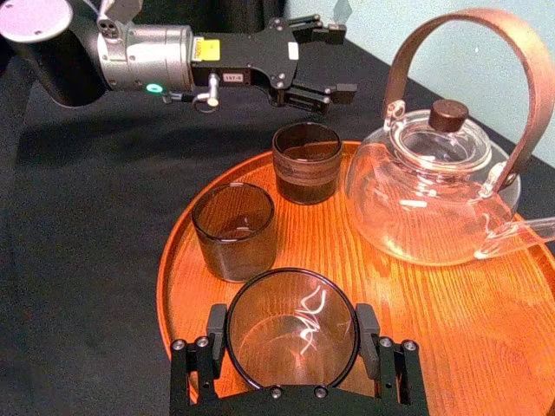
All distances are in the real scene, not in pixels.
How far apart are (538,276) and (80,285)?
0.399 metres

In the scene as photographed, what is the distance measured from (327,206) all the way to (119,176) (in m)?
0.255

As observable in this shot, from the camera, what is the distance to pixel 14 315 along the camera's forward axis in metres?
0.287

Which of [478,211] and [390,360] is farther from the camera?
[478,211]

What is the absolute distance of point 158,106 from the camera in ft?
1.766

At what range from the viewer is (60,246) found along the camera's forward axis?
339 millimetres

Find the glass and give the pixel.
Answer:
(294, 338)

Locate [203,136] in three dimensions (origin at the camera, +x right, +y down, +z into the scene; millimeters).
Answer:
(-105, -106, 472)

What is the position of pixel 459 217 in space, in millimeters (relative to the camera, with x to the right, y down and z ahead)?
(135, 3, 256)

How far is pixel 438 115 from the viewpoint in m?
0.254

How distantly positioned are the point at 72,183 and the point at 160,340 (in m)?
0.254

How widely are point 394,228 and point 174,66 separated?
24.0 cm

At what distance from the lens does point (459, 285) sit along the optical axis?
11.17 inches

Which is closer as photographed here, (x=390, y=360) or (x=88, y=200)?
(x=390, y=360)

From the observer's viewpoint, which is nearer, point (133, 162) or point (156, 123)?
point (133, 162)

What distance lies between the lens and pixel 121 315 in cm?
28.3

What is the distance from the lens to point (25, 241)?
1.137 feet

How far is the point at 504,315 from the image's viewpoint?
0.263 meters
